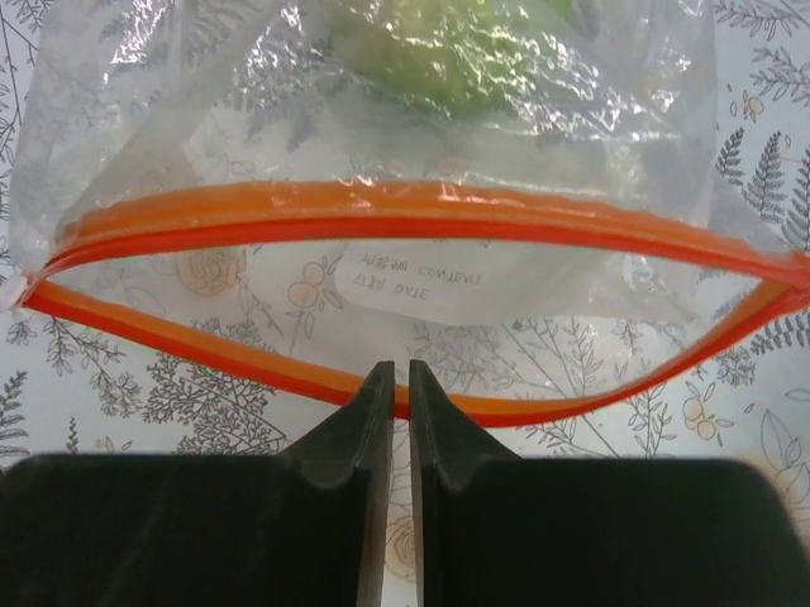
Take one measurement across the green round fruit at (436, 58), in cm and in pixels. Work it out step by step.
True span ≈ 8.4 cm
Edges: (339, 58), (529, 58)
Span in the image = 529 − 339 = 190 px
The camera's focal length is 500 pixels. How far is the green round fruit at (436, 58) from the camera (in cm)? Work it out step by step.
Depth = focal length × true span / span in the image = 500 × 8.4 / 190 = 22.1 cm
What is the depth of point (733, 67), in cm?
23.1
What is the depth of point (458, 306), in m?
0.212
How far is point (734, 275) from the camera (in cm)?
21.9
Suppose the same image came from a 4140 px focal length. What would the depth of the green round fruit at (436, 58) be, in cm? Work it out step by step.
Depth = focal length × true span / span in the image = 4140 × 8.4 / 190 = 183.0 cm
